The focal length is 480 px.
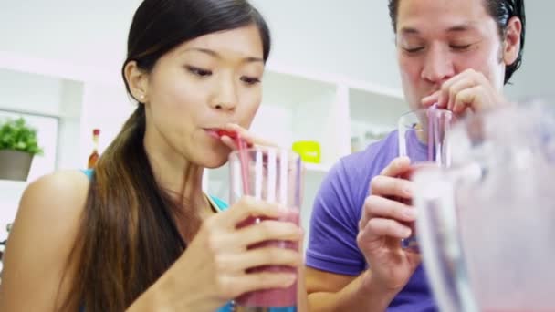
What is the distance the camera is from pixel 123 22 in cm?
210

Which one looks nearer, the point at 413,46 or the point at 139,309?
the point at 139,309

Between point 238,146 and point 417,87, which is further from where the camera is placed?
point 417,87

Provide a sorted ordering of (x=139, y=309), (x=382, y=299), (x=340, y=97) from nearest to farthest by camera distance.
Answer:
(x=139, y=309) → (x=382, y=299) → (x=340, y=97)

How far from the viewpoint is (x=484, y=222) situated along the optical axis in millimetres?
260

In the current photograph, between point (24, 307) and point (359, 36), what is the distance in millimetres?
2429

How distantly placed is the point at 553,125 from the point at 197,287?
363 millimetres

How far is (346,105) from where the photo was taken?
2.13 metres

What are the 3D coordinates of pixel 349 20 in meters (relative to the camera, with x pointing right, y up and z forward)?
(0.42, 0.79, 2.81)

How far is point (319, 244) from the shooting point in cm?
114

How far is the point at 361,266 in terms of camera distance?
43.2 inches

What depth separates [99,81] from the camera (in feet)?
5.41

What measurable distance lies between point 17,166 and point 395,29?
48.9 inches

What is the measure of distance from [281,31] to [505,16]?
5.05 ft

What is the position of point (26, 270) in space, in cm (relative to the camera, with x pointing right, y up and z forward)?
(-41, -19, 78)

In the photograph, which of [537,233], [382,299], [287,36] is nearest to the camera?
[537,233]

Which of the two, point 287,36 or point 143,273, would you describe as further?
point 287,36

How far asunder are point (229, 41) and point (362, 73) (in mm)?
2005

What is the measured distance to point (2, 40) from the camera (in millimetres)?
1832

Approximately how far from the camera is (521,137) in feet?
0.83

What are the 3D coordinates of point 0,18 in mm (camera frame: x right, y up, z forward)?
(-1061, 526, 1849)

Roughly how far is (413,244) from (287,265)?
0.22m

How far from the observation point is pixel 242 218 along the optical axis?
0.47 metres
